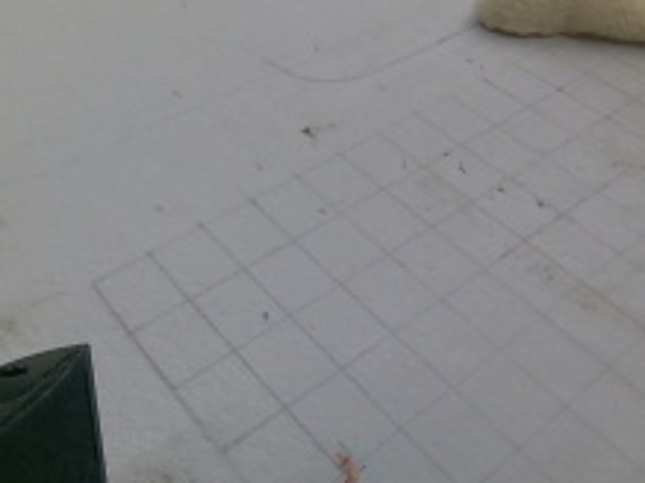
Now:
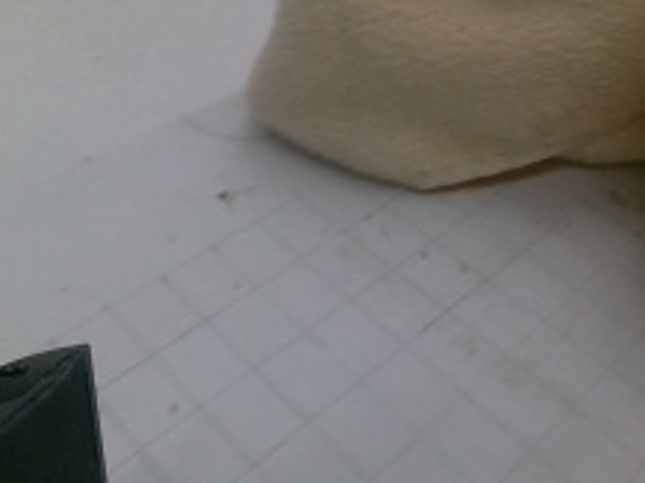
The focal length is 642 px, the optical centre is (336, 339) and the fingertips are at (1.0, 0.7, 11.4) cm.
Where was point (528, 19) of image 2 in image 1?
out of view
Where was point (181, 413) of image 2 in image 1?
[274, 319]
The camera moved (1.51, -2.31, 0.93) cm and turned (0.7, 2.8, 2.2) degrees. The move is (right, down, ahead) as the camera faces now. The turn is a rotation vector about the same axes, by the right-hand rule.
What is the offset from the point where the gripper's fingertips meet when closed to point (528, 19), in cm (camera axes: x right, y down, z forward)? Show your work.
Match in image 1: out of view, so can't triangulate
Depth ≈ 20.2 cm
Right of the camera = (x - centre x) · depth / focal length = (528 - 336) · 20.2 / 642 = 6.0 cm
Down from the camera = (y - centre y) · depth / focal length = (19 - 339) · 20.2 / 642 = -10.1 cm
From the fingertips = (right, down, depth) - fingertips = (6.0, -10.1, 20.2) - (1.0, 0.7, 11.4) = (5.0, -10.8, 8.8) cm
Would closing now pinch that exact spot? no
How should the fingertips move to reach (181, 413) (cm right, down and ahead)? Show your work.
Match in image 1: (274, 319)
Lens distortion: small
Corrected for the turn = (274, 319) rotated by (-0.7, -2.8, -2.2) degrees = (242, 330)
Parallax in y = 330 - 413 = -83 px
Pixels from centre = 330 - 339 = -9 px
Depth = (focal length · move down - pixels from centre · move ahead) / parallax = (642 · (-2.31) - (-9) · 0.93) / (-83) = (-1483.02 - (-8.37)) / (-83) = -1474.65 / (-83) = 17.8 cm
Right of the camera = (x - centre x) · depth / focal length = (181 - 336) · 17.8 / 642 = -4.3 cm
Down from the camera = (y - centre y) · depth / focal length = (413 - 339) · 17.8 / 642 = 2.1 cm
From the fingertips = (right, down, depth) - fingertips = (-4.3, 2.1, 17.8) - (1.0, 0.7, 11.4) = (-5.3, 1.4, 6.4) cm
Would closing now pinch that exact spot? no
